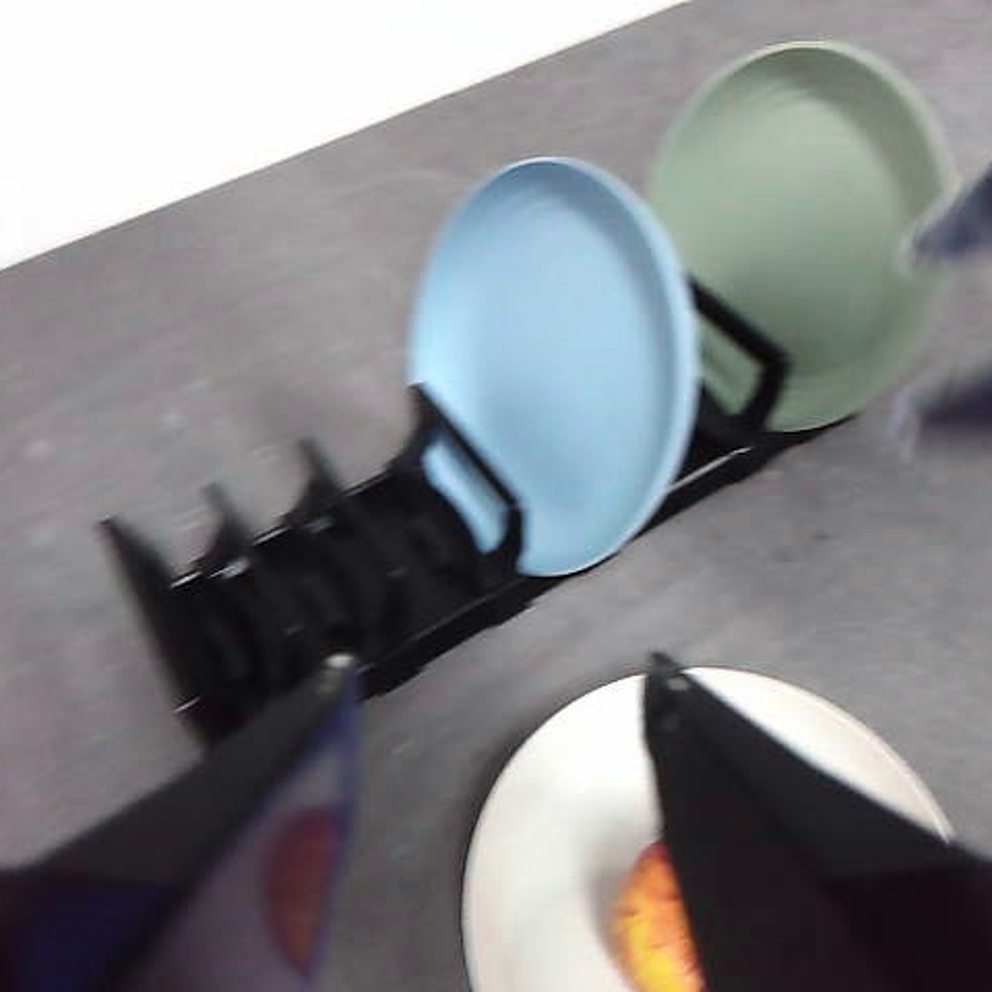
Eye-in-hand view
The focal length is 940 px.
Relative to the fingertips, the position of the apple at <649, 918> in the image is lower.
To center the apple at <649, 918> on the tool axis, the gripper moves 5.4 cm to the right and 19.1 cm down.
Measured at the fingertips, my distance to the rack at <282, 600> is 37.3 cm.
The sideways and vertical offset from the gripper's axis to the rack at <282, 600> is 11.4 cm to the left and 14.9 cm down.
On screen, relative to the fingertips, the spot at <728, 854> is lower.
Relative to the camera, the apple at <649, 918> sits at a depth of 34.1 cm.
